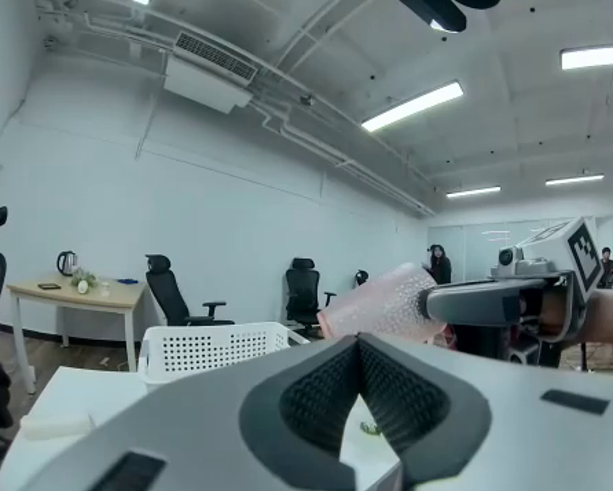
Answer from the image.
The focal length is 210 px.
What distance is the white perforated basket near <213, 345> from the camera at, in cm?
About 54.3 centimetres.
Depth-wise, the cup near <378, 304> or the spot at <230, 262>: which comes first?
The cup near <378, 304> sits closer.
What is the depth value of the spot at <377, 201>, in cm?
Maybe 432.4 centimetres.
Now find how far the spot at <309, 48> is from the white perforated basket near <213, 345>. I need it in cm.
My estimate is 269.2 centimetres.
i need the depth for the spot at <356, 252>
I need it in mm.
About 3949 millimetres.
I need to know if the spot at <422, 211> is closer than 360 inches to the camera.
yes
